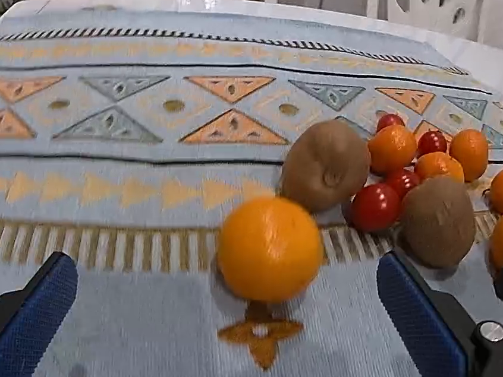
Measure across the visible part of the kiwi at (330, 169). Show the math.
Physical size ≈ 5.2 cm
Endpoints: (291, 146), (361, 187)
Apparent size = √((361 - 291)² + (187 - 146)²) = 81 px
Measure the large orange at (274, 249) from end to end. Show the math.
Physical size ≈ 5.2 cm
Endpoints: (219, 243), (323, 255)
Apparent size = √((323 - 219)² + (255 - 243)²) = 105 px
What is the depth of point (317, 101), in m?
0.338
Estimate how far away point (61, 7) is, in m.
0.492
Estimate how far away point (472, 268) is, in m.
0.213
